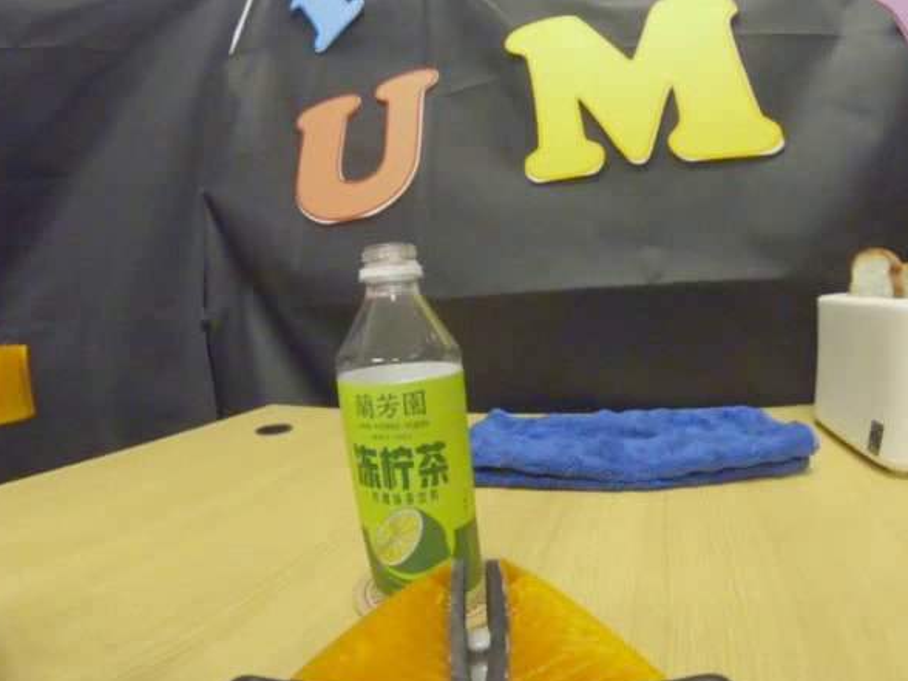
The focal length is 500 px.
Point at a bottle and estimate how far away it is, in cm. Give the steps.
Location: (403, 399)
Opposite edges: (345, 436), (467, 422)
Size in pixels = sqrt((467 - 345)**2 + (436 - 422)**2) = 123 px
Real size ~ 5.3 cm
Depth = focal length * real size / size in pixels = 500 * 5.3 / 123 = 21.5 cm
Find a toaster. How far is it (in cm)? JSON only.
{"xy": [904, 396], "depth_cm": 28.0}
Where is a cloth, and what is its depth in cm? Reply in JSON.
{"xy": [643, 450], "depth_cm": 42.3}
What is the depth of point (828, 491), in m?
0.30
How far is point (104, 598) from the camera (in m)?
0.21
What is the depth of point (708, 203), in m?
0.53
